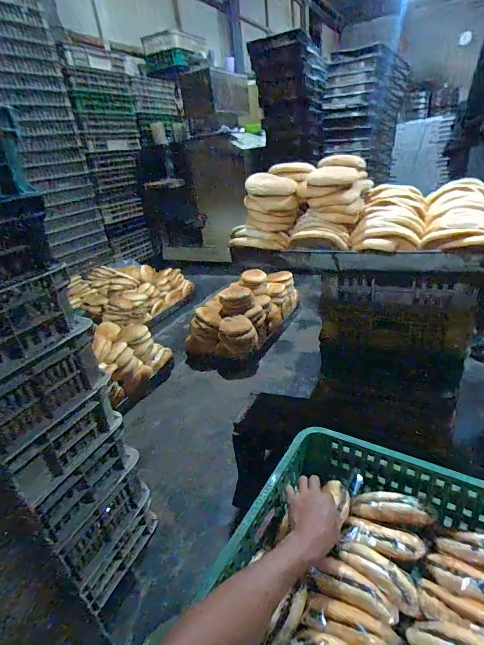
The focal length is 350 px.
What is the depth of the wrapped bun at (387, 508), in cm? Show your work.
Endpoints: (350, 505), (434, 512)
Physical size ≈ 15.8 cm
Apparent size = √((434 - 350)² + (512 - 505)²) = 84 px
Depth = focal length · physical size / apparent size = 350 · 15.8 / 84 = 65.8 cm
